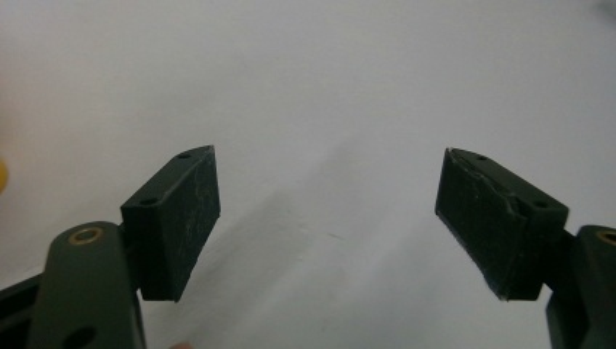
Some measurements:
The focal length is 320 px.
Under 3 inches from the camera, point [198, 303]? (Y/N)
N
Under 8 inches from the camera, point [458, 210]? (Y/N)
Y
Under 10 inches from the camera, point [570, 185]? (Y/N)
Y
